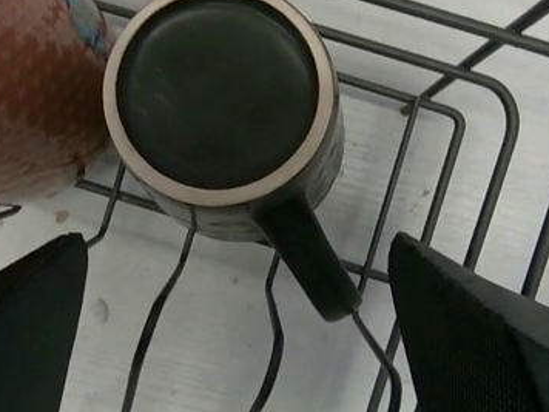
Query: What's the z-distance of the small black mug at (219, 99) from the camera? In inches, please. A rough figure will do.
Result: 5 inches
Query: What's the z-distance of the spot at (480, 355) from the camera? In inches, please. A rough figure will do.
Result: 4 inches
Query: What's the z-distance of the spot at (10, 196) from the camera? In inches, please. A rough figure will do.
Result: 7 inches
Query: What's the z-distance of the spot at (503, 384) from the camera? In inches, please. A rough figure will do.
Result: 3 inches
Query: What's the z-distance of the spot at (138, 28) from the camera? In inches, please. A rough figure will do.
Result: 5 inches
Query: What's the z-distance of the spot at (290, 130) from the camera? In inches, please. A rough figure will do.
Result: 5 inches
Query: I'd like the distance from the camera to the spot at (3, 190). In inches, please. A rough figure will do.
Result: 6 inches
